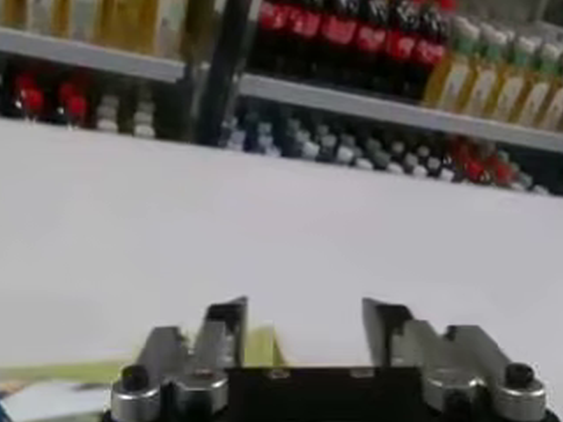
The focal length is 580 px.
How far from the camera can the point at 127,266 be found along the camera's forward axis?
41.5 cm

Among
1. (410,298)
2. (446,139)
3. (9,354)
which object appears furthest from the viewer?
(446,139)

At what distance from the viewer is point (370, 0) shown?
3.700 ft

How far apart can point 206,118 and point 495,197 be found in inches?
20.70

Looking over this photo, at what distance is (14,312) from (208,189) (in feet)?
0.734

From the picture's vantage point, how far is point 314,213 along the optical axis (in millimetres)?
556

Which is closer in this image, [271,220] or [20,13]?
[271,220]

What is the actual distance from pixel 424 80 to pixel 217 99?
0.496 m

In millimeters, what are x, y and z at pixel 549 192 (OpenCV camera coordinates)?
(722, -51, 1558)

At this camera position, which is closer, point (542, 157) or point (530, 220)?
point (530, 220)

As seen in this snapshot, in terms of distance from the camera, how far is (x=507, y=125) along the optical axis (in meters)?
1.324

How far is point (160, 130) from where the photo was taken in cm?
118.3

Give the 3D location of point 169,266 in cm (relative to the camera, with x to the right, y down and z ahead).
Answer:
(-8.2, 4.0, 42.9)

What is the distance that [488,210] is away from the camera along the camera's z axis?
2.264ft

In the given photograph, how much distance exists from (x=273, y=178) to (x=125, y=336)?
0.887ft

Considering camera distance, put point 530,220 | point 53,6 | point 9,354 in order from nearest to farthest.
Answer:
point 9,354
point 530,220
point 53,6

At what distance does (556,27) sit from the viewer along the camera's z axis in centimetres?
154.7

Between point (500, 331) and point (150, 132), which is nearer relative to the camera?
point (500, 331)

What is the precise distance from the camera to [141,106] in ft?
4.004

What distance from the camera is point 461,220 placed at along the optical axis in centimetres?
64.5

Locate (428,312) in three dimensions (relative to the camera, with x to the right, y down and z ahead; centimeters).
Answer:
(12.0, 8.2, 47.9)

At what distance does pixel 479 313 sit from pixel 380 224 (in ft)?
0.423

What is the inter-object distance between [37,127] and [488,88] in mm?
1050
